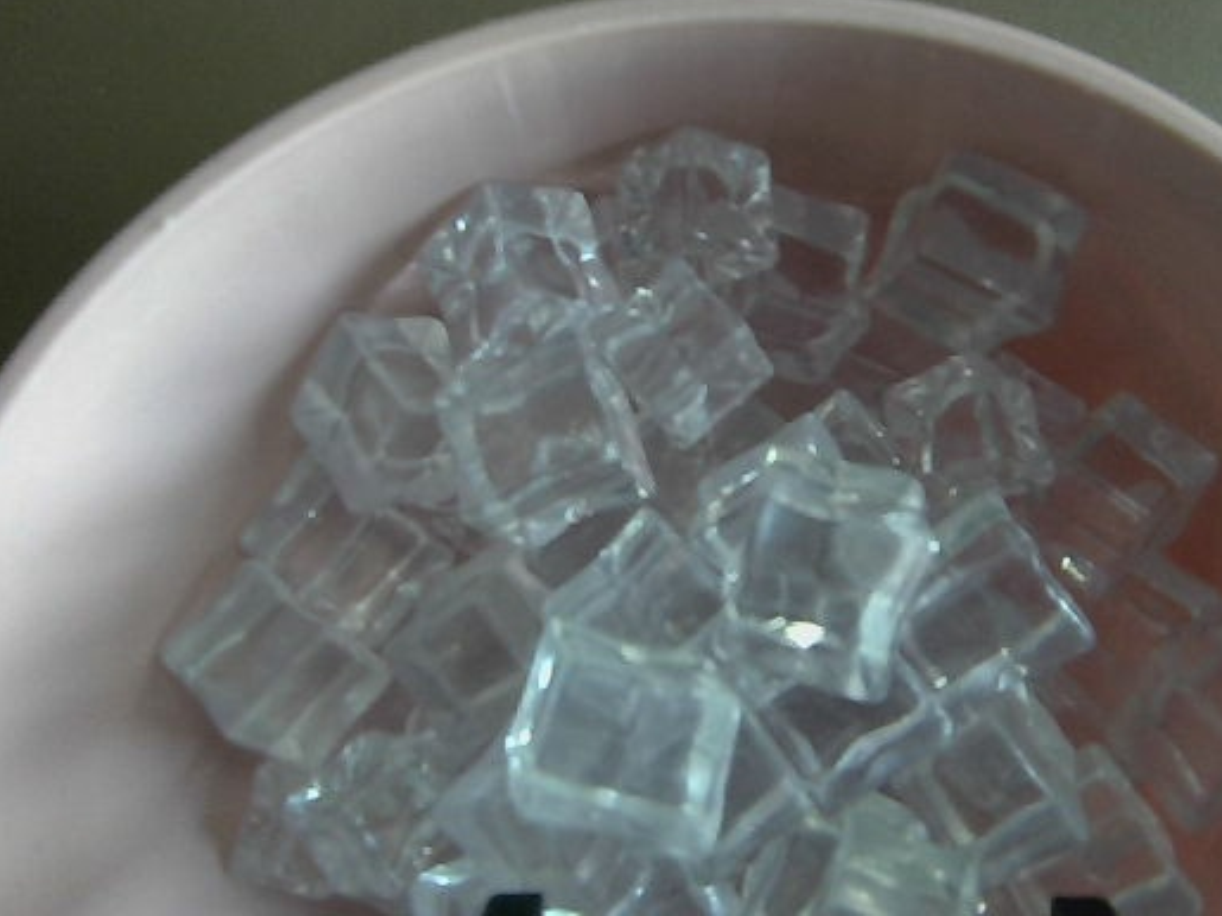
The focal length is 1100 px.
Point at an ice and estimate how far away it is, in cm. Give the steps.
Location: (361, 411)
Edge pixels: (370, 316), (375, 508)
Size in pixels = √((375 − 370)² + (508 − 316)²) = 192 px
Physical size ≈ 2.9 cm
Depth = focal length × physical size ÷ size in pixels = 1100 × 2.9 ÷ 192 = 16.6 cm
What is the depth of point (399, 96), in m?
0.12
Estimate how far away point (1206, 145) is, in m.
0.12
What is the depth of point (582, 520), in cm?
16.6
